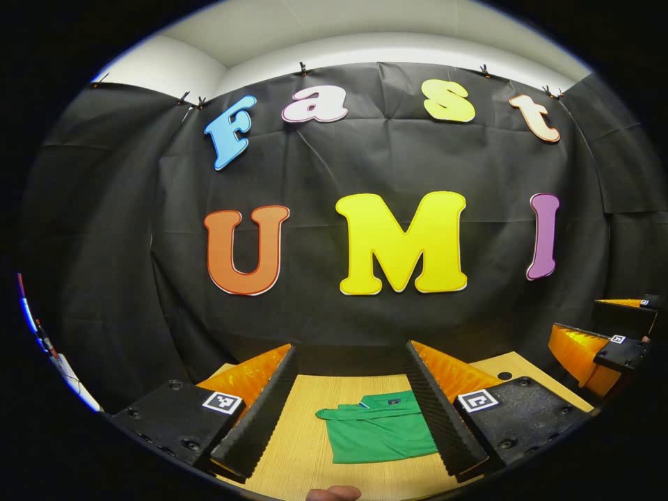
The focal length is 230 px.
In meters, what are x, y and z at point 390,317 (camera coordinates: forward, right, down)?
(0.550, 0.146, 0.202)

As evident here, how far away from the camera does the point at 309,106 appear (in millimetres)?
600

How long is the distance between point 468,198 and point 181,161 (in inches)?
40.53

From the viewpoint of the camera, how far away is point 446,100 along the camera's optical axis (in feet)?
1.681

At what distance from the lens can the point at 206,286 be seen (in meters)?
0.633

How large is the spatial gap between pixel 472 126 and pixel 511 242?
1.444ft

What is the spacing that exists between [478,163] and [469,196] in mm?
136

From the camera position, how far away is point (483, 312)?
0.496 metres

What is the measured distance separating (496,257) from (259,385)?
2.017ft

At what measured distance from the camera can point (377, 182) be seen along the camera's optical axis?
1.831 feet

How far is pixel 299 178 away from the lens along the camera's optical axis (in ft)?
1.978

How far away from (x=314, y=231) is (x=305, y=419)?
0.573 m

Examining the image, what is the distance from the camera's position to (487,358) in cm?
53.7

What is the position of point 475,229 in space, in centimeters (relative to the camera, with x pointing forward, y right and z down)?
(50.4, 37.5, -6.8)

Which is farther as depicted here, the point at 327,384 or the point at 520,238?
the point at 327,384

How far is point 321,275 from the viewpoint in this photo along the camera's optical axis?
22.82 inches

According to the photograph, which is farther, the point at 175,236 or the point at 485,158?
the point at 175,236

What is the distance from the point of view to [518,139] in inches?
17.08

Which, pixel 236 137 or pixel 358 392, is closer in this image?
pixel 358 392

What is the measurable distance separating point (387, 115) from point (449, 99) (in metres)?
0.255

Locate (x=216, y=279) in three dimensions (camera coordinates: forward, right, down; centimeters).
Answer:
(62.9, -37.5, 10.0)
